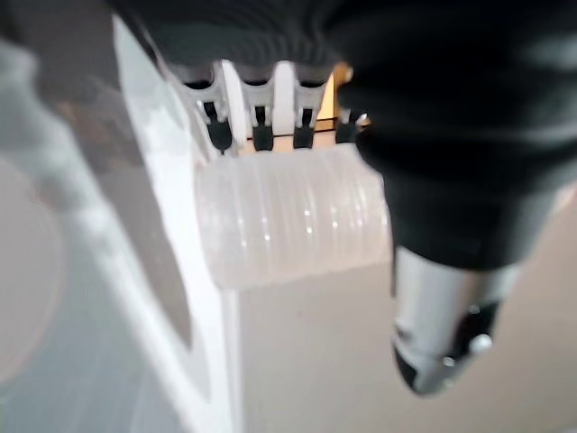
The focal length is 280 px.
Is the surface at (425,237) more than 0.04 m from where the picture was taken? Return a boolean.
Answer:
true
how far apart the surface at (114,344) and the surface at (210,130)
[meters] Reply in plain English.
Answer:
The distance of the surface at (114,344) from the surface at (210,130) is about 0.108 m.
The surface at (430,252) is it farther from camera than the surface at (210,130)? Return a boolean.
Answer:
false
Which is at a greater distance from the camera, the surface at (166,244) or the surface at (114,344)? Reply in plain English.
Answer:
Between the surface at (166,244) and the surface at (114,344), the object deeper in the scene is the surface at (166,244).
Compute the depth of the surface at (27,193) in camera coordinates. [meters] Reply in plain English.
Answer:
The camera is separated from the surface at (27,193) by 0.049 m.
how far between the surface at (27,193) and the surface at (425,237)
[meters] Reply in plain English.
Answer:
Between the surface at (27,193) and the surface at (425,237), the distance is 0.080 m.
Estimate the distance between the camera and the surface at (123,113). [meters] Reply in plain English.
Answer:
Relative to the camera, the surface at (123,113) sits at a depth of 0.078 m.
